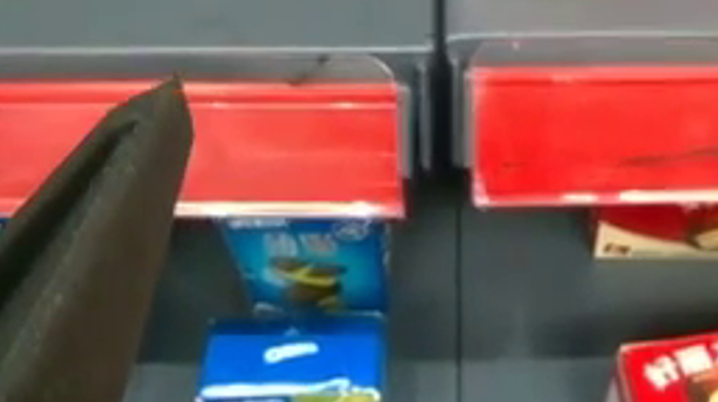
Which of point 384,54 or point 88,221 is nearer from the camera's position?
point 88,221

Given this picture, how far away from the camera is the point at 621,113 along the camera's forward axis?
224mm

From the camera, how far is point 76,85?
0.245 meters

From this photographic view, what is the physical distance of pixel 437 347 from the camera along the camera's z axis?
0.591 meters

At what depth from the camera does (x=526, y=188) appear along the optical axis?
0.766 feet

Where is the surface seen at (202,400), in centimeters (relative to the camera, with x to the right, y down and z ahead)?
(-7.5, 9.7, 46.4)

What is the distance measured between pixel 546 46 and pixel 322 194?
70 millimetres

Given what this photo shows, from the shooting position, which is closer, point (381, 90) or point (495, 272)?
point (381, 90)

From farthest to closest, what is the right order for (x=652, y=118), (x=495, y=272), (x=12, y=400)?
1. (x=495, y=272)
2. (x=652, y=118)
3. (x=12, y=400)

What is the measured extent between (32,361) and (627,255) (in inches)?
22.38

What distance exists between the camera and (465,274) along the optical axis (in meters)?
0.618

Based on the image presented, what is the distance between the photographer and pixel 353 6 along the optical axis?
0.245m

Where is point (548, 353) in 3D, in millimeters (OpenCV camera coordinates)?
(122, 98, 579)

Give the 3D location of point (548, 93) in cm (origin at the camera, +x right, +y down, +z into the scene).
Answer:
(4.8, -2.7, 22.5)

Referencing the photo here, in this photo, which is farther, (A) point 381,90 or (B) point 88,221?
(A) point 381,90

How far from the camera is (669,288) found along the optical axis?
0.593 m

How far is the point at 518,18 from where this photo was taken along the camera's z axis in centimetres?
23.0

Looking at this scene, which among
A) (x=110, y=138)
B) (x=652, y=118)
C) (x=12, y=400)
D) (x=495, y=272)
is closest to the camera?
(x=12, y=400)

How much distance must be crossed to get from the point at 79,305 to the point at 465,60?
0.514 feet

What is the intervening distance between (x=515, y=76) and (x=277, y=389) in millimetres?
278

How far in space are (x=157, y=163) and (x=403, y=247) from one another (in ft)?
1.723

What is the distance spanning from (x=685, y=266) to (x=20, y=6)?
473mm

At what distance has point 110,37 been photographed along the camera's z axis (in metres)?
0.253
